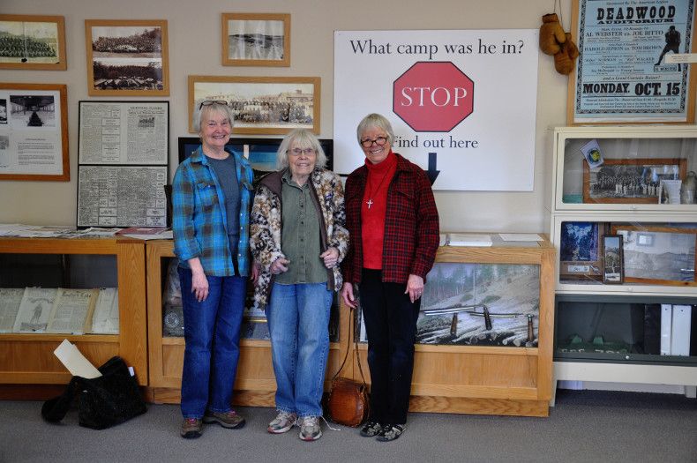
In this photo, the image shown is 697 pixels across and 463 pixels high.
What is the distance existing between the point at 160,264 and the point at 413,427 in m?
1.49

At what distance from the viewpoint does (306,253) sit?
3201 millimetres

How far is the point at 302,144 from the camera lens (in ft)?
10.3

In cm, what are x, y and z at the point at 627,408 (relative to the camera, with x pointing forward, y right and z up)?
(373, 146, -93)

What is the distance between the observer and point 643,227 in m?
3.70

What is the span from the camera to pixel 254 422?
350 cm

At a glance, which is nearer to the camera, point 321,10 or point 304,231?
point 304,231

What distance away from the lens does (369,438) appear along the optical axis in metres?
3.32

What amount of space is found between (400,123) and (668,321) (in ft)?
5.72

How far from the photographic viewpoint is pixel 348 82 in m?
3.90

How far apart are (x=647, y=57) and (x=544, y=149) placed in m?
0.70

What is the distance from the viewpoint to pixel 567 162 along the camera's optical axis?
3.73 m

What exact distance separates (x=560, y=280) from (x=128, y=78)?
2611 millimetres

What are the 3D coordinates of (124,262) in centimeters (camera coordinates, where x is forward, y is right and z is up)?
(360, -113, -16)

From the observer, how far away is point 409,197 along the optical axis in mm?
3180

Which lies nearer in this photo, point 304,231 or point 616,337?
point 304,231

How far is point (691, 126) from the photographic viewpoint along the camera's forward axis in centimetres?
351

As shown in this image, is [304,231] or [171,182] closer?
[304,231]

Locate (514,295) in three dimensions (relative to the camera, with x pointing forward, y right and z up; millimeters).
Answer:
(3545, 828, -321)

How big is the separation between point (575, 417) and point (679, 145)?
150cm

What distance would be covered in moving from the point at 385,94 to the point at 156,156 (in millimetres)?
1338
